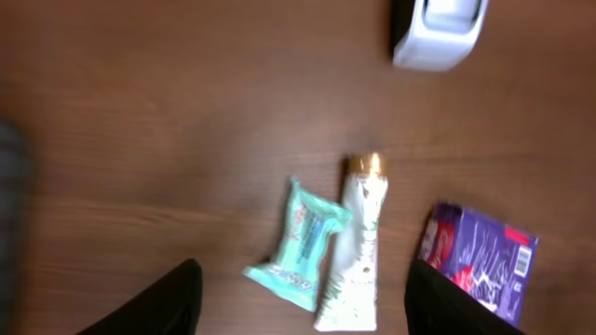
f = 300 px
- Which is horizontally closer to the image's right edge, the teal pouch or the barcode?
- The barcode
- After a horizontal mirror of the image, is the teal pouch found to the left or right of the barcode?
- Right
